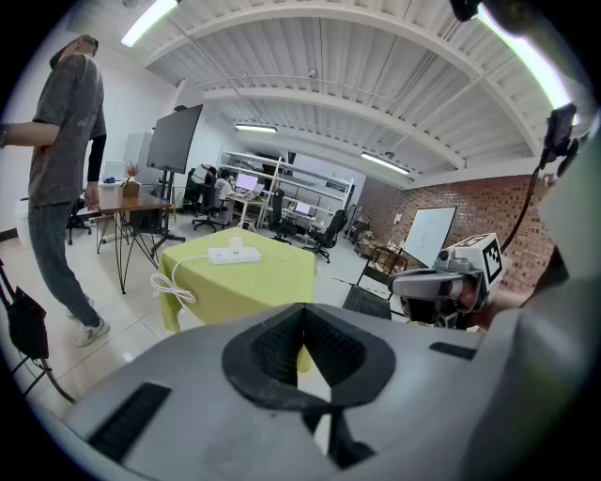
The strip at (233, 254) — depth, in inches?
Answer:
21.8 inches
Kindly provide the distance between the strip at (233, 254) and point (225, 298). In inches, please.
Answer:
7.5 inches
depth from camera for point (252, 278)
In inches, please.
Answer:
19.4 inches
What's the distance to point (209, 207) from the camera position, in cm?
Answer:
223.7 centimetres
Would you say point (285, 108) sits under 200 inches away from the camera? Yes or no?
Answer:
yes
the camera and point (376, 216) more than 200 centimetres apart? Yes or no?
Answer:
yes
